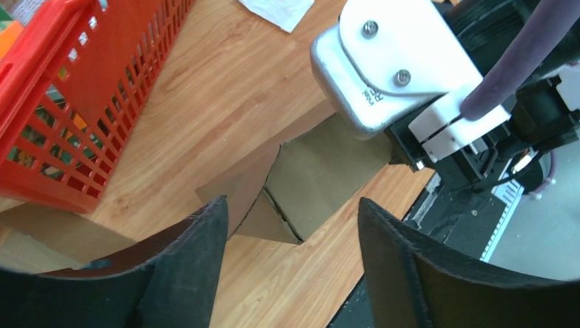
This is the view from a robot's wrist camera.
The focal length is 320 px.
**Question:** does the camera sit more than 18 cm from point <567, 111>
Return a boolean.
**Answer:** true

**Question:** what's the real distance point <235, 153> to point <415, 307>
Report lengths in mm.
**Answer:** around 365 mm

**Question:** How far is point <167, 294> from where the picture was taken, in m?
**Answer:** around 0.081 m

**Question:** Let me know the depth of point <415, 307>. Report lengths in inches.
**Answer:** around 3.2 in

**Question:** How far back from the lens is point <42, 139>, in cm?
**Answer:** around 22.6 cm

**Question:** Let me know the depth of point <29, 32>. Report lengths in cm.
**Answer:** around 17.0 cm

